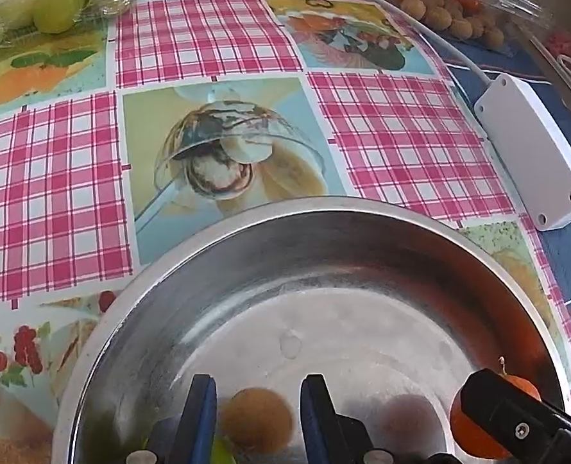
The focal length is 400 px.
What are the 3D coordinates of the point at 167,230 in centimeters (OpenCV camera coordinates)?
(-5.7, -0.1, 18.7)

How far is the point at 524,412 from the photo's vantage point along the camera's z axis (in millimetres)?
98

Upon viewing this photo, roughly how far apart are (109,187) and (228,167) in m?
0.065

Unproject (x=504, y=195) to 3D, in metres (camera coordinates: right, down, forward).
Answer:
(0.157, -0.031, 0.251)

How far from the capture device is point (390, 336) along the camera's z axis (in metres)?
0.182

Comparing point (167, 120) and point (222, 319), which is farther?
point (167, 120)

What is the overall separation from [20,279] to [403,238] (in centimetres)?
18.5

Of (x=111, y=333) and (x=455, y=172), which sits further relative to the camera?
(x=455, y=172)

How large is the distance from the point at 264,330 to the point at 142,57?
0.648ft

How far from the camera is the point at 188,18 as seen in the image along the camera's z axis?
0.277 metres

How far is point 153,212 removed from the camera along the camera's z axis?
190 mm

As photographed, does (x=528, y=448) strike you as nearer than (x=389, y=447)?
Yes

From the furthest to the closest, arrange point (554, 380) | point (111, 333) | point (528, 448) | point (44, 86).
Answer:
point (44, 86) → point (554, 380) → point (111, 333) → point (528, 448)

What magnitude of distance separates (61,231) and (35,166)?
4.8 cm

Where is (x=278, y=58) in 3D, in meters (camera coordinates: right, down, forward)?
(-0.003, -0.123, 0.259)

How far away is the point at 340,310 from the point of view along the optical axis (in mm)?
182

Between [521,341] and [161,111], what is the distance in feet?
0.772

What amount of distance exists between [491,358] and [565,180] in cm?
13.8

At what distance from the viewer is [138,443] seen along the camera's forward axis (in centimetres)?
13.2

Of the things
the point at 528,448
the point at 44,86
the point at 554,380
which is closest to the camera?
the point at 528,448

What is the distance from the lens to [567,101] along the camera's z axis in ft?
1.216

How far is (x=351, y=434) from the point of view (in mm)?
89

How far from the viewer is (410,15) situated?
0.337 m
